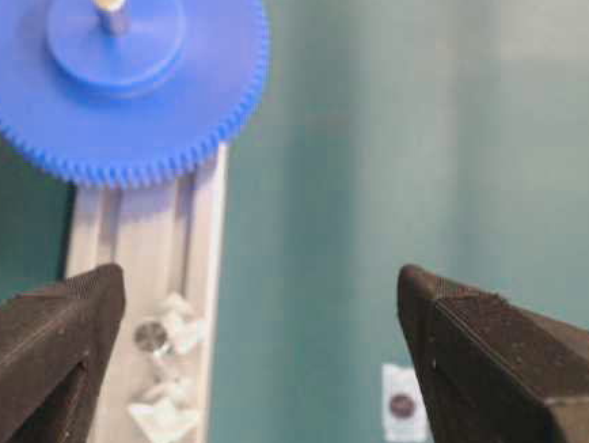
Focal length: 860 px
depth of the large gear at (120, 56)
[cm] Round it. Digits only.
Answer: 33
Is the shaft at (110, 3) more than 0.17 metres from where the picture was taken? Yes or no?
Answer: yes
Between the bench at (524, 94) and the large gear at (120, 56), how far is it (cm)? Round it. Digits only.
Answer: 19
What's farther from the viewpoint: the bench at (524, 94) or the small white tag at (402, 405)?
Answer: bench
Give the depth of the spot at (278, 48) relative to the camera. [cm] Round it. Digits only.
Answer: 41
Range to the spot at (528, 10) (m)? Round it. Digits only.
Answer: 0.42
